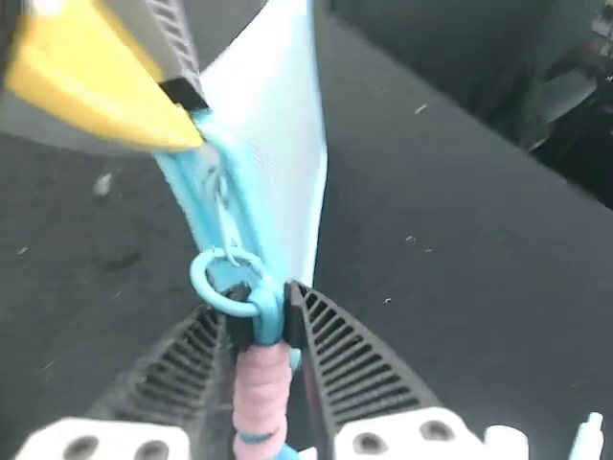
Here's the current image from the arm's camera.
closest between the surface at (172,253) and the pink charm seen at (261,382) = pink charm seen at (261,382)
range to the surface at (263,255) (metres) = 0.129
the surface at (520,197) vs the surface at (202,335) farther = surface at (520,197)
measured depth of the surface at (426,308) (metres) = 0.271
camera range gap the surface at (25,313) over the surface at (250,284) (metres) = 0.089
